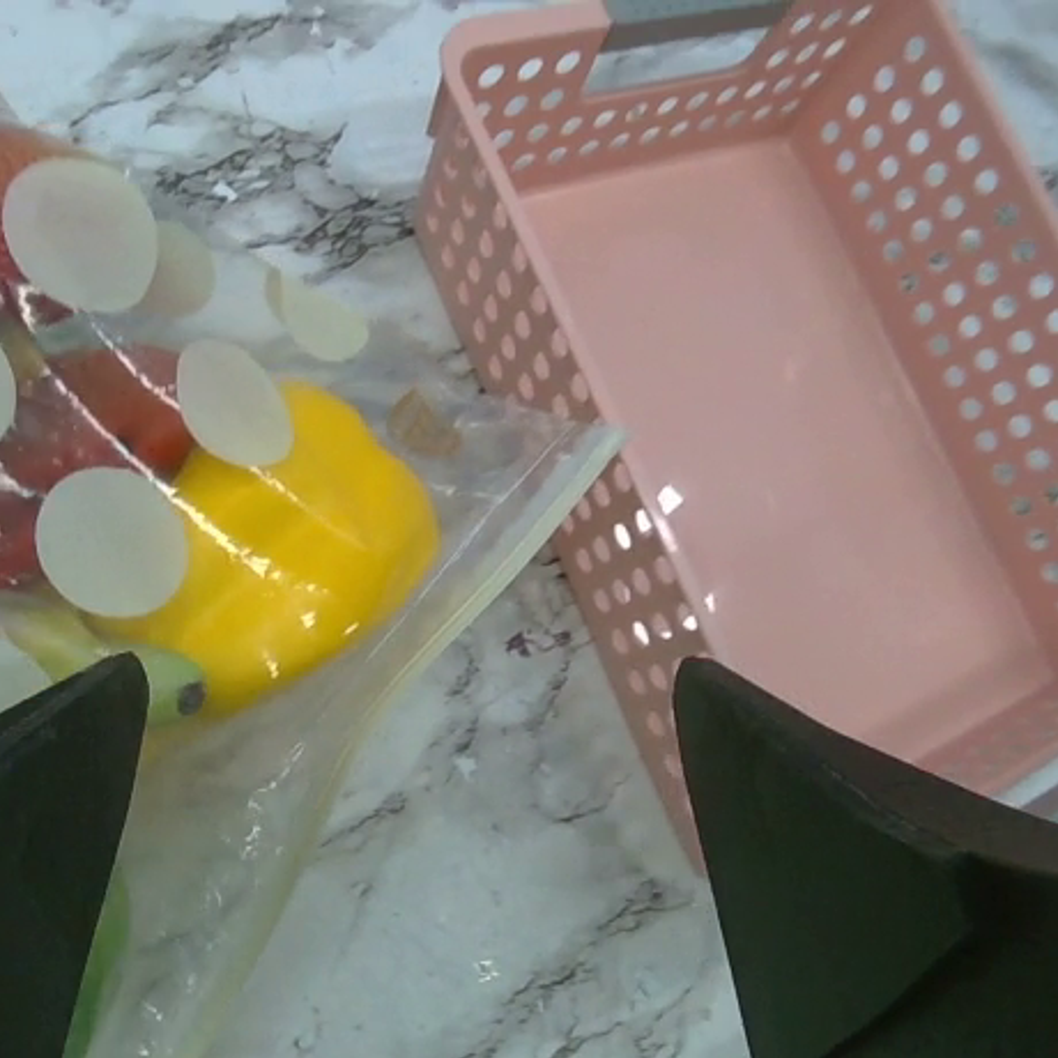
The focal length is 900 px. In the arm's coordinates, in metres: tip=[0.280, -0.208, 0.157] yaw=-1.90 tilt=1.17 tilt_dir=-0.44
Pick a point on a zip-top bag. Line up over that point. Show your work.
Zip-top bag: pixel (143, 530)
Where the gripper would land: (303, 747)
Offset right in the image ≈ -0.046 m
Offset up in the image ≈ 0.030 m
Image right, in the arm's axes = (cos(yaw), sin(yaw)) = (cos(-1.90), sin(-1.90)) = (-0.323, -0.946)
Image up, in the arm's axes = (-sin(yaw), cos(yaw)) = (0.946, -0.323)
Move = offset right × image right + offset up × image up = -0.046 × (-0.323, -0.946) + 0.030 × (0.946, -0.323) = (0.043, 0.034) m
Target = tip + move = (0.280, -0.208) + (0.043, 0.034) = (0.323, -0.174) m
Length of the move = √(0.043² + 0.034²) = 0.055 m
Already lined up (within 0.02 m)? 0.055 ≥ 0.02, so no
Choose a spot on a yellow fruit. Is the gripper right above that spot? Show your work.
Yellow fruit: pixel (281, 541)
Where the gripper would land: (303, 747)
Offset right in the image ≈ -0.019 m
Offset up in the image ≈ 0.034 m
Image right, in the arm's axes = (cos(yaw), sin(yaw)) = (cos(-1.90), sin(-1.90)) = (-0.323, -0.946)
Image up, in the arm's axes = (-sin(yaw), cos(yaw)) = (0.946, -0.323)
Move = offset right × image right + offset up × image up = -0.019 × (-0.323, -0.946) + 0.034 × (0.946, -0.323) = (0.038, 0.007) m
Target = tip + move = (0.280, -0.208) + (0.038, 0.007) = (0.318, -0.201) m
Length of the move = √(0.038² + 0.007²) = 0.039 m
Lined up (within 0.02 m)? 0.039 ≥ 0.02, so no
